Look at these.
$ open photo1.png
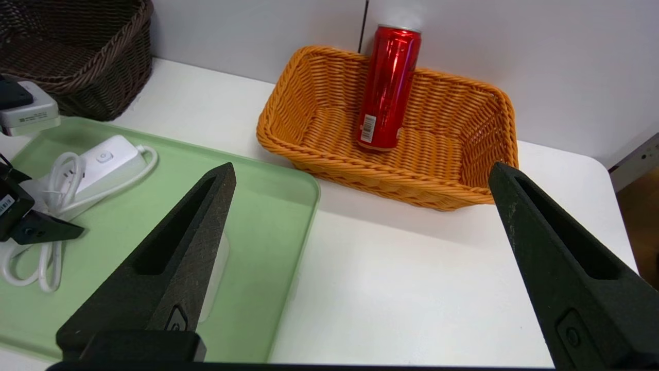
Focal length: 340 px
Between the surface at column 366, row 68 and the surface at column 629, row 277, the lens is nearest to the surface at column 629, row 277.
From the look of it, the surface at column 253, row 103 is 522 millimeters from the camera.
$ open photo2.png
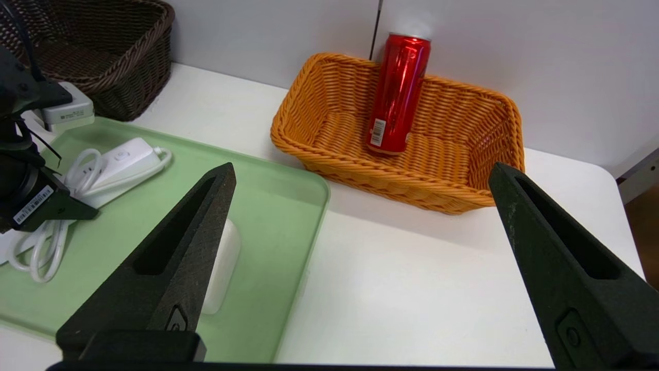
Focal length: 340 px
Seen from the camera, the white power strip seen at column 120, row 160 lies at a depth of 412 millimeters.
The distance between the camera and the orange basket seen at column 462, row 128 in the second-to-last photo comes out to 482 millimeters.
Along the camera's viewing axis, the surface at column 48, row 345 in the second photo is 317 millimeters out.
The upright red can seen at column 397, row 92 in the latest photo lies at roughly 420 millimeters from the camera.
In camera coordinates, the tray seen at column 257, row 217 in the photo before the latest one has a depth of 407 millimeters.
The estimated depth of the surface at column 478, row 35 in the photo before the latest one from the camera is 412 millimeters.
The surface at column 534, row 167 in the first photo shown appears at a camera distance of 495 millimeters.
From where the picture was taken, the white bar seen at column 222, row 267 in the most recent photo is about 350 millimeters away.
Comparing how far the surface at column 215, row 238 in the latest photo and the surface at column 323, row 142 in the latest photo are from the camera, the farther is the surface at column 323, row 142 in the latest photo.
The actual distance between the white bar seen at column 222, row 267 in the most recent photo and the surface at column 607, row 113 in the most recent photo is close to 534 millimeters.
